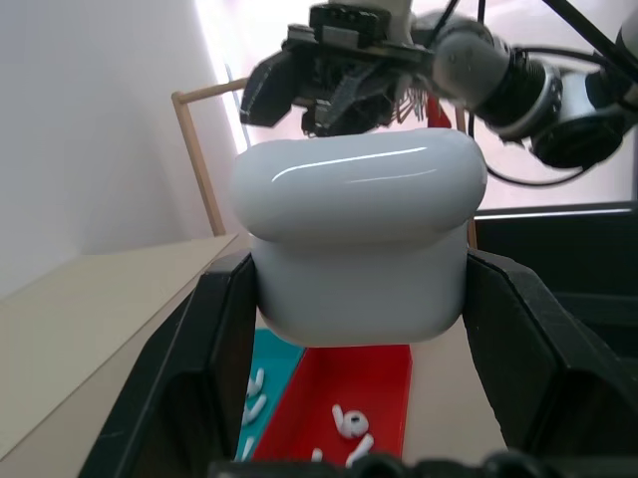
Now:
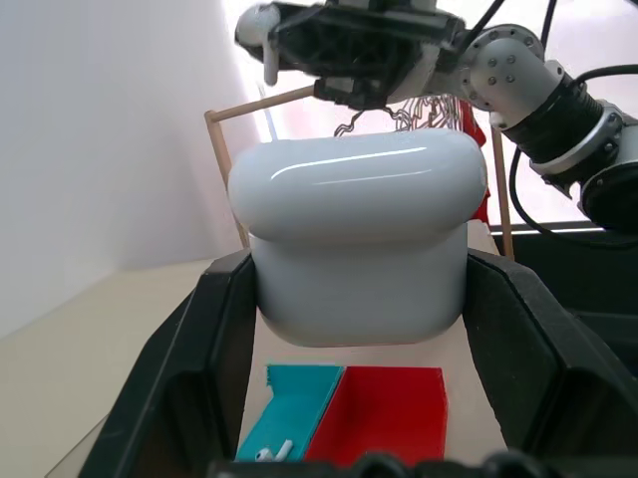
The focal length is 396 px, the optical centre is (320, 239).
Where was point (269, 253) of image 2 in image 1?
on the gripper
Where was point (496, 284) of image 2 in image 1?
on the gripper
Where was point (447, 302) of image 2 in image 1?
on the gripper
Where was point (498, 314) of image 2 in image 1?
on the gripper
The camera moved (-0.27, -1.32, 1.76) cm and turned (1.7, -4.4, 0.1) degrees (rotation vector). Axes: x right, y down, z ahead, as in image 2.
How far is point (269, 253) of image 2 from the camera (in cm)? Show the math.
In image 1: it moves with the camera, so can't triangulate
Estimated depth ≈ 8.6 cm
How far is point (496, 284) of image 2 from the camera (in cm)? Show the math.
In image 1: it moves with the camera, so can't triangulate
Estimated depth ≈ 7.8 cm
